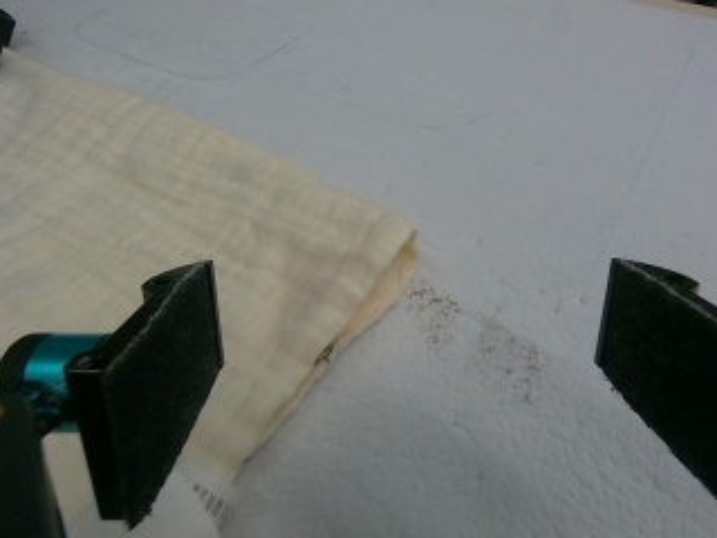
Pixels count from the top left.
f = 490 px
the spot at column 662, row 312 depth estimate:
0.081 meters
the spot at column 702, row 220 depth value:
0.189 meters
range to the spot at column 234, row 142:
0.230 meters
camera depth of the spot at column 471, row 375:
0.149 meters
